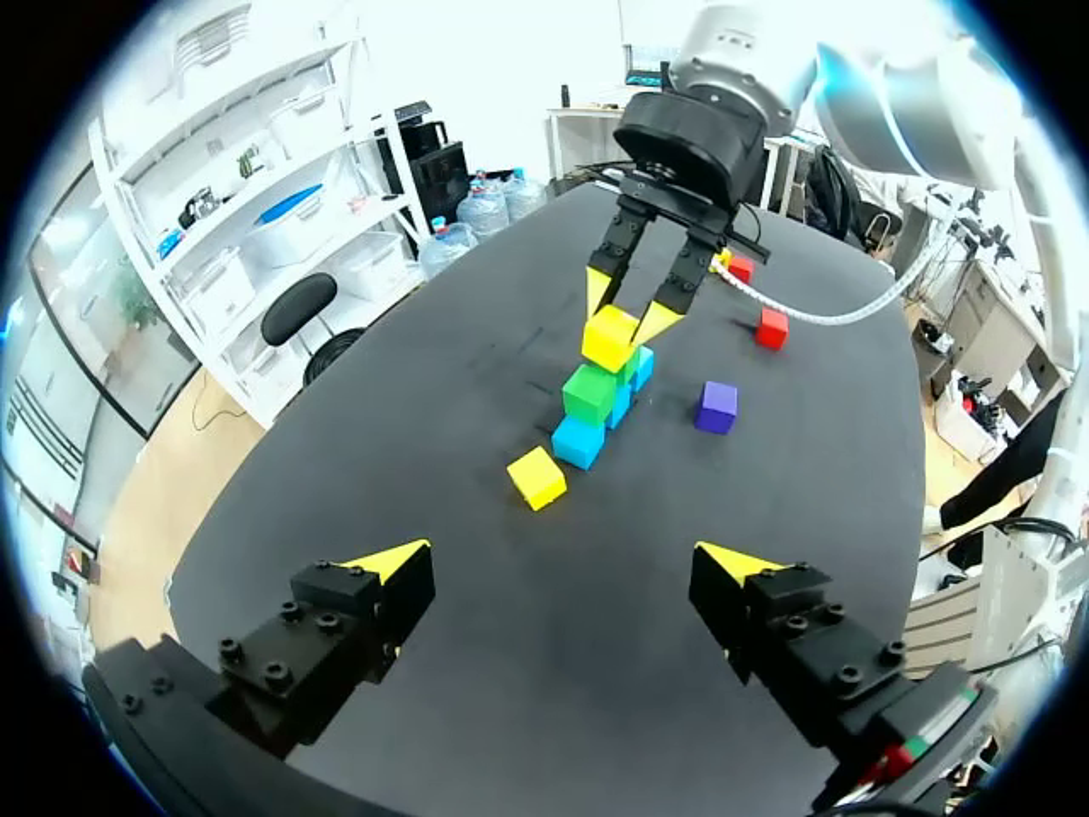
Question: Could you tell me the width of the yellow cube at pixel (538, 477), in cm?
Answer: 3.2 cm

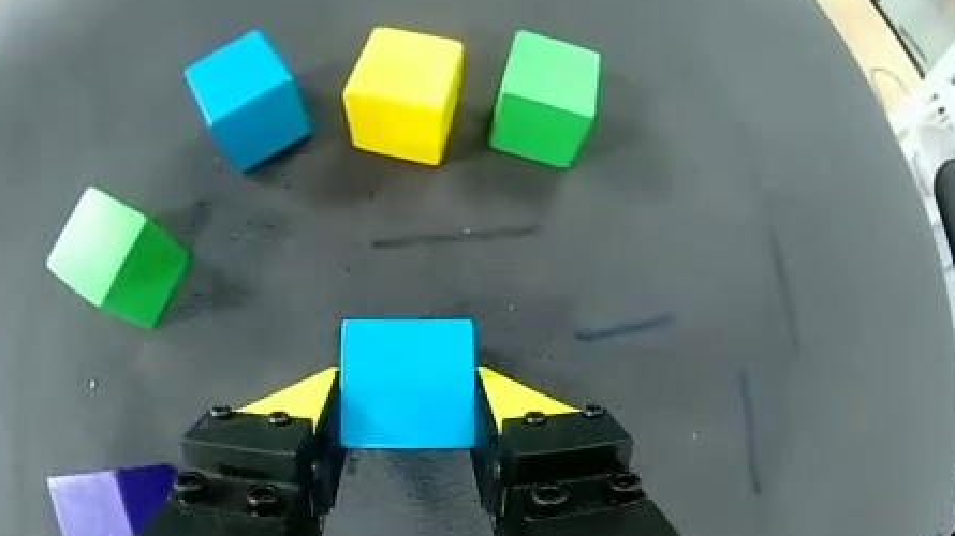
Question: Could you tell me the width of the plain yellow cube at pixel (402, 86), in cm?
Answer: 3.2 cm

